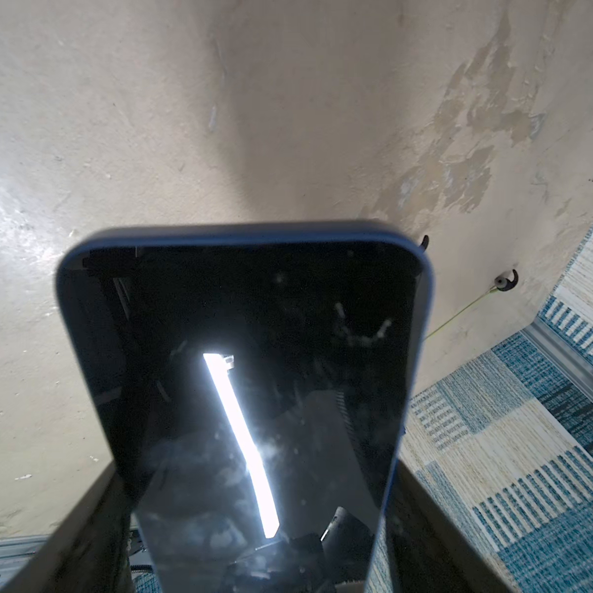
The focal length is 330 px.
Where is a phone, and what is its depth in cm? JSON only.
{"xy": [246, 336], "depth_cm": 6.8}
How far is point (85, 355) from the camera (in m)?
0.070
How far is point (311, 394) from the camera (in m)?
0.075
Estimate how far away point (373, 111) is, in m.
0.166
